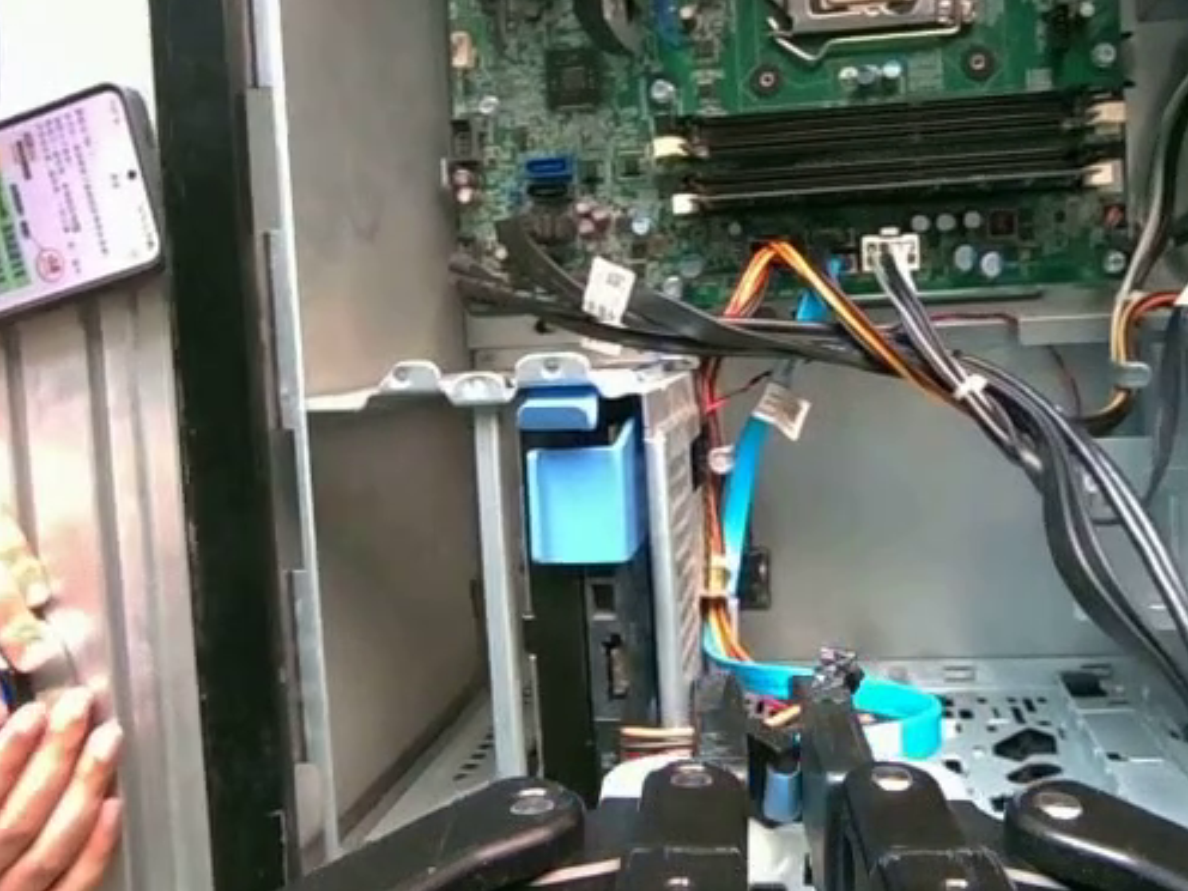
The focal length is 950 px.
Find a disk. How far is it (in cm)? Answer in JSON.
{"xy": [602, 662], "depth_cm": 21.9}
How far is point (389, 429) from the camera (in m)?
0.304
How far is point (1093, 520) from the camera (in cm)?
25.5
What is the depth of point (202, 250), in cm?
20.4
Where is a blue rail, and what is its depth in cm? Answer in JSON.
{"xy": [583, 487], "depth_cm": 21.4}
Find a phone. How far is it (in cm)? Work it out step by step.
Location: (44, 209)
Opposite edges: (13, 116), (73, 293)
Span in the image = sqrt((73 - 13)^2 + (293 - 116)^2) = 187 px
Actual span ≈ 7.8 cm
Distance = focal length * actual span / span in the image = 950 * 7.8 / 187 = 39.6 cm
